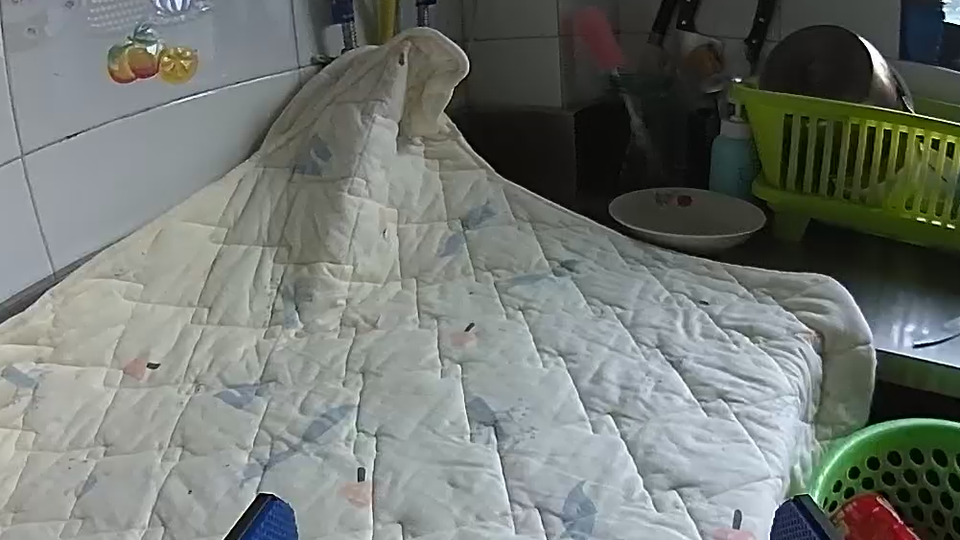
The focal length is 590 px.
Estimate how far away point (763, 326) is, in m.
0.462
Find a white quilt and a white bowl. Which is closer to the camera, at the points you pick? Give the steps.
White quilt: pixel (531, 434), depth ~ 37.1 cm
White bowl: pixel (681, 218), depth ~ 71.2 cm
Depths: 37.1 < 71.2
Closer to the camera: white quilt
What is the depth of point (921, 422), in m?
0.403
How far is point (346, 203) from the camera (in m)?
0.520
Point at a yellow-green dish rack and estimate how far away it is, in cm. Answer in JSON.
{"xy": [942, 175], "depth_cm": 53.1}
